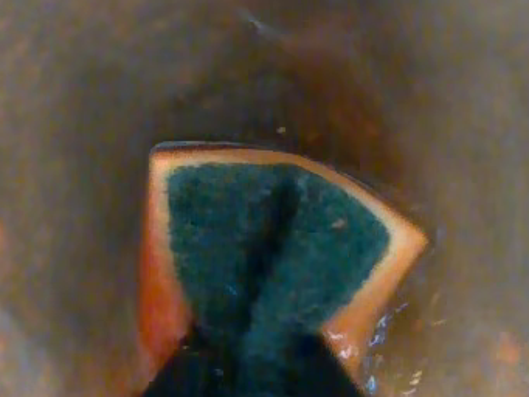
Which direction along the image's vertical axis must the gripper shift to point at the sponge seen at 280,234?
up
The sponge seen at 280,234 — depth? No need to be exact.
0.08 metres
